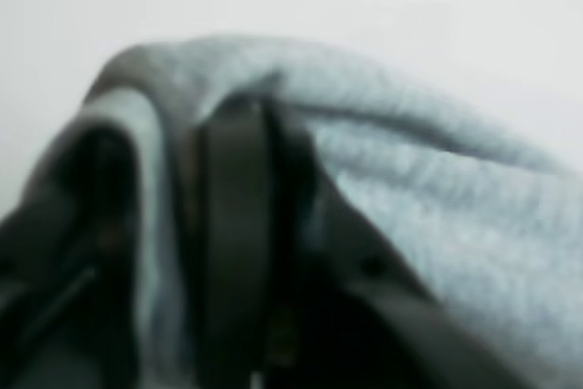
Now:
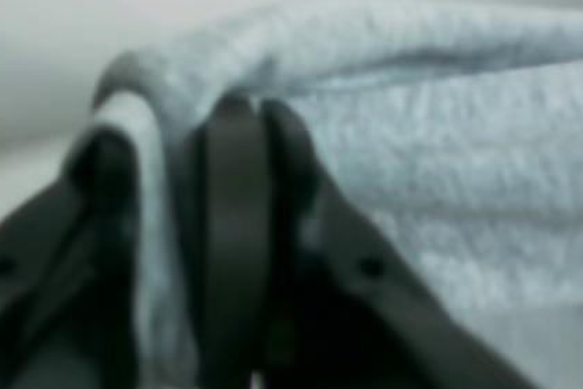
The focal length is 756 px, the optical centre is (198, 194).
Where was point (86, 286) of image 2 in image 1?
on the gripper
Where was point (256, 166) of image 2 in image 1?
on the gripper
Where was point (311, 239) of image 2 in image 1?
on the gripper
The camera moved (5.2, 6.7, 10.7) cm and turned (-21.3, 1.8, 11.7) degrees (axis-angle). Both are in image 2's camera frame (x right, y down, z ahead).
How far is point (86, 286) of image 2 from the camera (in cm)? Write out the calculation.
Same point in image 1: it moves with the camera, so can't triangulate
Depth by eye ≈ 9.0 cm
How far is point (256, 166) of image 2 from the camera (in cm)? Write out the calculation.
Same point in image 1: it moves with the camera, so can't triangulate
Depth by eye ≈ 10.0 cm
